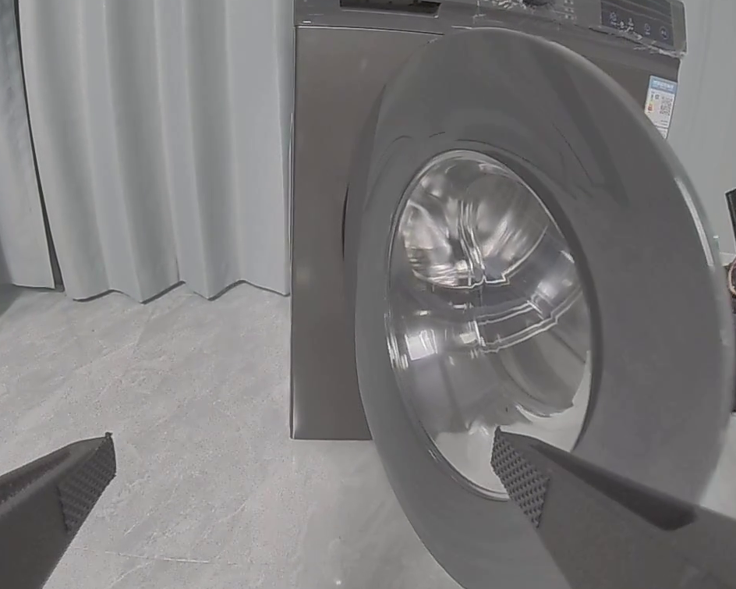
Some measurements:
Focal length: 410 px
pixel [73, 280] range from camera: 99.2 cm.
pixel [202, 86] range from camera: 83.9 cm.
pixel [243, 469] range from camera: 70.3 cm.
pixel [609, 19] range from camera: 43.7 cm.
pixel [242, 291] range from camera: 121.8 cm.
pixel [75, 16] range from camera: 67.7 cm.
